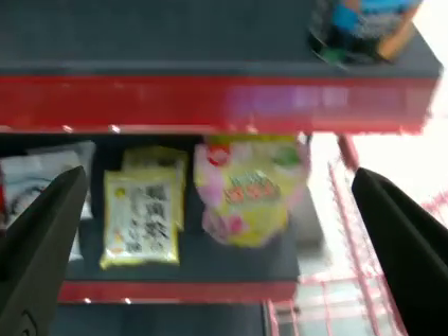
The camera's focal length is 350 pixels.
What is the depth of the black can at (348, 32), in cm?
22.2
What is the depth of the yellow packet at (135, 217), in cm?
62.3
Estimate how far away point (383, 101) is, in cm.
24.6
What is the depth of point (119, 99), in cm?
24.0
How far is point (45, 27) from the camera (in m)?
0.267
